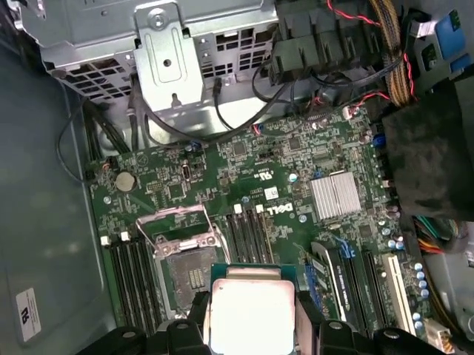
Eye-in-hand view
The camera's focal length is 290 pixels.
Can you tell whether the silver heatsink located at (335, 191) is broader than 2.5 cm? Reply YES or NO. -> YES
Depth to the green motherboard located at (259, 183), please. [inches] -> I'd estimate 12.1 in.
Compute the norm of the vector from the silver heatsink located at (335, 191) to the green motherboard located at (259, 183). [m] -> 0.078 m or so.
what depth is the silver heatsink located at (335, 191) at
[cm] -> Estimated at 30.1 cm.
